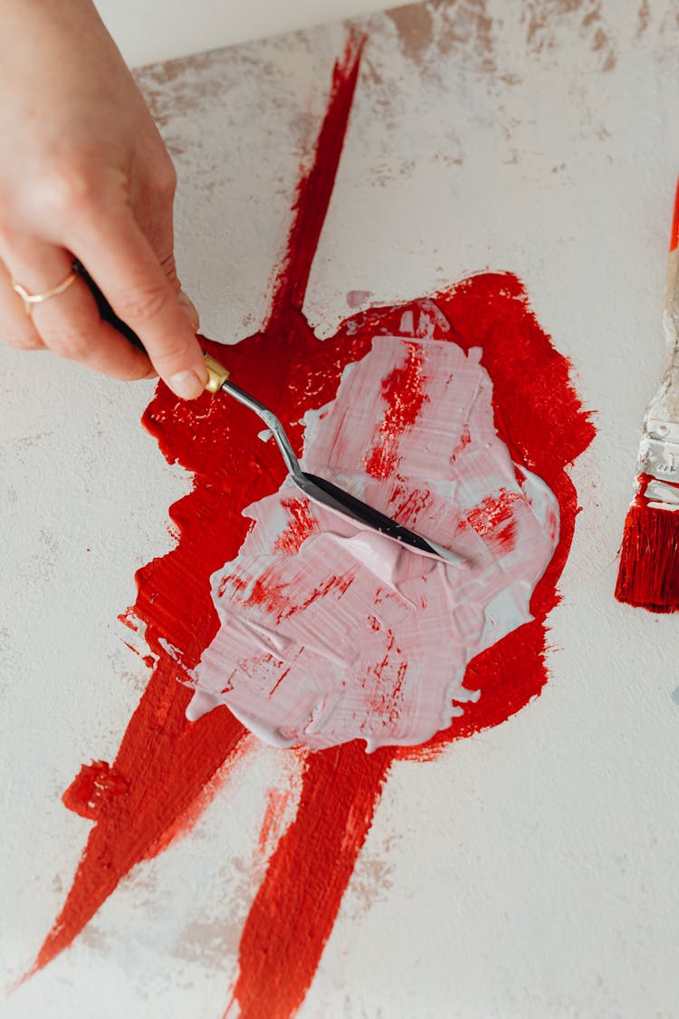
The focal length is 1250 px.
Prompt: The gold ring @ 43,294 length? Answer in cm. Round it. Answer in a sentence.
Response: It's 2 centimeters long.

